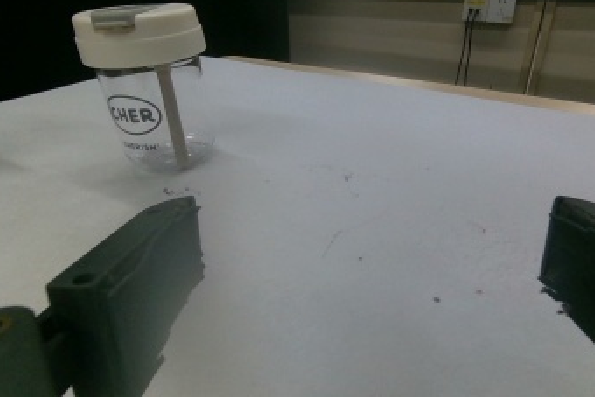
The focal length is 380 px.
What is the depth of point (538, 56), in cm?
132.9
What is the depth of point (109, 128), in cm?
38.5
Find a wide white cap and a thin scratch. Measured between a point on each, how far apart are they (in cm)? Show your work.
Wide white cap: at (135, 35), depth ≈ 23.6 cm
Thin scratch: at (338, 231), depth ≈ 23.0 cm
Gap in the image plane ≈ 17.6 cm
Depth gap = 23.6 - 23.0 = 0.6 cm
Distance = √(gap in the image plane² + depth gap²) = √(17.6² + 0.6²) = 17.6 cm
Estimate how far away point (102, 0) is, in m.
0.843
